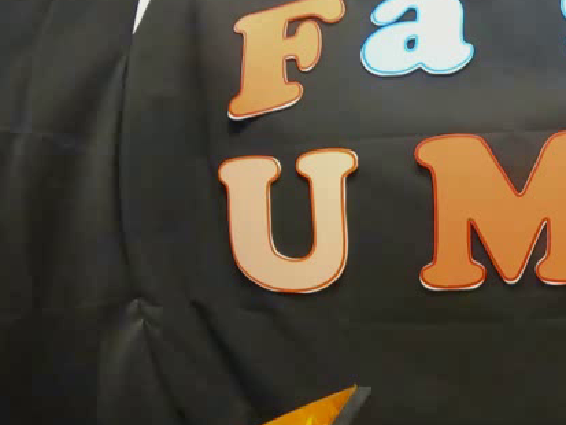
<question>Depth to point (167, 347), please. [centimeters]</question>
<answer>It's 98.9 centimeters away.</answer>
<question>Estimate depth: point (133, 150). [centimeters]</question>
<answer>I'd estimate 108.4 centimeters.</answer>
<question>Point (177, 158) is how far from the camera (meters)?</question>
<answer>Close to 1.070 meters.</answer>
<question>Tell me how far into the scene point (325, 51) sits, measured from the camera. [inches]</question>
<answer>Its depth is about 36.9 inches.</answer>
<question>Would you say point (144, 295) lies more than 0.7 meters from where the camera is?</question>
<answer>Yes</answer>
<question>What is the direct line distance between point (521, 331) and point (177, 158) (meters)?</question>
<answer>Somewhere around 0.880 meters.</answer>
